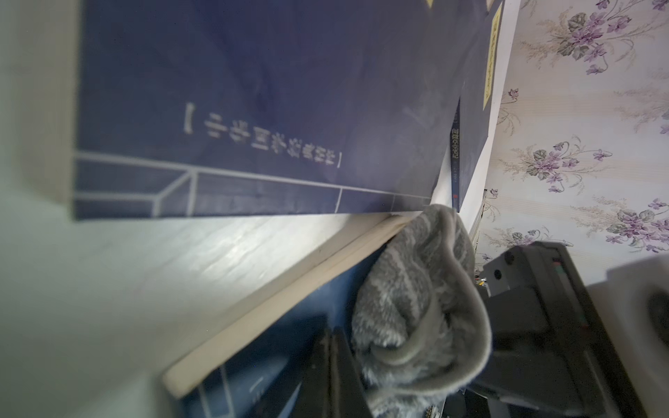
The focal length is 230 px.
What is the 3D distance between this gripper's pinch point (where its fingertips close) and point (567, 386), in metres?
0.121

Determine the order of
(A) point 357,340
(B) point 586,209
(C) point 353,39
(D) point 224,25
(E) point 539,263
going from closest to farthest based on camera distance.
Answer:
(D) point 224,25
(C) point 353,39
(A) point 357,340
(E) point 539,263
(B) point 586,209

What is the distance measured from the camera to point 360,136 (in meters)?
0.080

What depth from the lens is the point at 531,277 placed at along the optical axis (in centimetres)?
14.1

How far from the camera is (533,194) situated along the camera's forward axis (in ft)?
1.983

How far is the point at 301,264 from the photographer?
0.285 ft

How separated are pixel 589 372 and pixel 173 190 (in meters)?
0.192

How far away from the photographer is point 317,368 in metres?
0.072

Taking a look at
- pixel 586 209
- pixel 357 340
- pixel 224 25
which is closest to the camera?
pixel 224 25

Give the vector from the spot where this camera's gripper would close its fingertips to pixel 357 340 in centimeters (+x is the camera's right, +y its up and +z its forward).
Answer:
(1.2, -0.9, 1.6)

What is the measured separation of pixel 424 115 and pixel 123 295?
0.423 ft

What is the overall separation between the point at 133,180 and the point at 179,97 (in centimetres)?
1.7

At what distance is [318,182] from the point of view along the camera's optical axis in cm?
7.2

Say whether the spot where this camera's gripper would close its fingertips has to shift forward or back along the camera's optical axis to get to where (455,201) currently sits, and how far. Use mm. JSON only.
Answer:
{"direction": "forward", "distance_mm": 181}

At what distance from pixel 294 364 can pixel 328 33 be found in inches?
3.97

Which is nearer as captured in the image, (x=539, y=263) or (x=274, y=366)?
(x=274, y=366)

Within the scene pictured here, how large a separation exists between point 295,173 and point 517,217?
0.792 m

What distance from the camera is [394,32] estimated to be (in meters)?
0.081

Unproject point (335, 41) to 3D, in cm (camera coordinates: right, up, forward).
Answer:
(0.1, 4.2, 6.3)

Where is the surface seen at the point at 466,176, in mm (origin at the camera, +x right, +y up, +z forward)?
(159, 34, 276)

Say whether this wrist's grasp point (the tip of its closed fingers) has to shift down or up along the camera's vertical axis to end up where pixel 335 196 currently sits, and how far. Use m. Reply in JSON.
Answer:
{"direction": "up", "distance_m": 0.054}

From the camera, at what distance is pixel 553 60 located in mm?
485

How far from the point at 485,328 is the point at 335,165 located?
0.294 feet

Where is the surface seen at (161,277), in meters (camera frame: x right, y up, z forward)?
(-0.039, -0.015, 0.054)

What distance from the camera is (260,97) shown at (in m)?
0.052

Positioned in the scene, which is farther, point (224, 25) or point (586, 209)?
point (586, 209)

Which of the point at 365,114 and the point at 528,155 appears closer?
the point at 365,114
